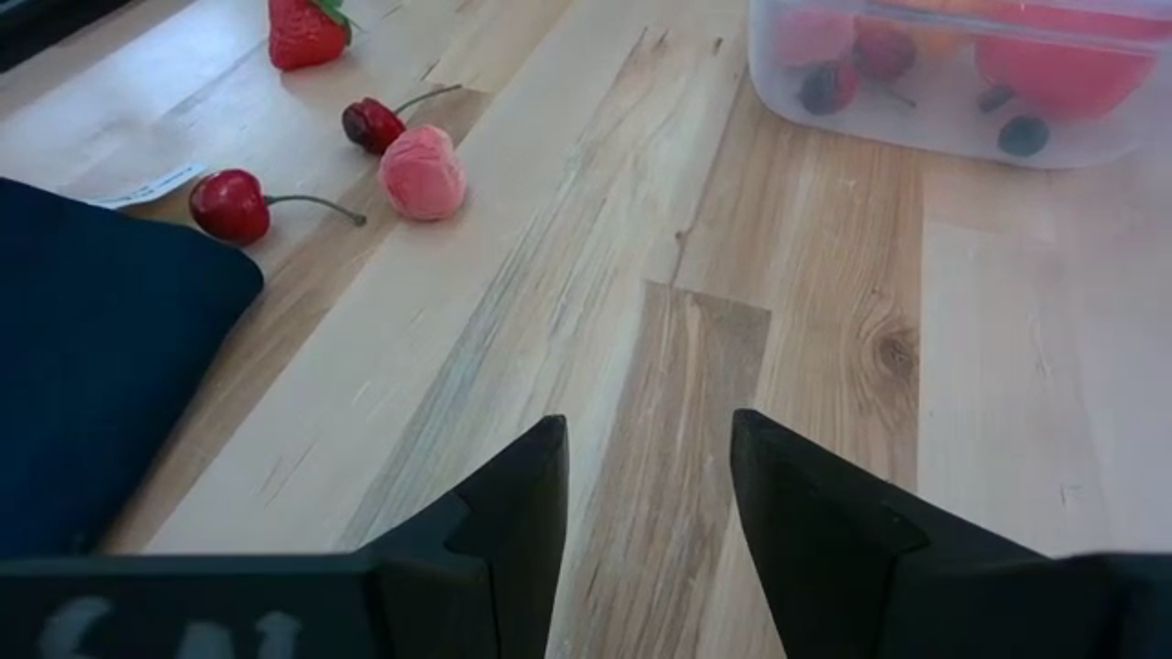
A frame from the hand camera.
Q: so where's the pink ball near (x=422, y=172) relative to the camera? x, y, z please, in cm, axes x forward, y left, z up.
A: (19.6, 5.6, 5.4)
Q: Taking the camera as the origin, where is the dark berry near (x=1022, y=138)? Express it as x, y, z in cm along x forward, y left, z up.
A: (21.7, -16.0, 7.3)
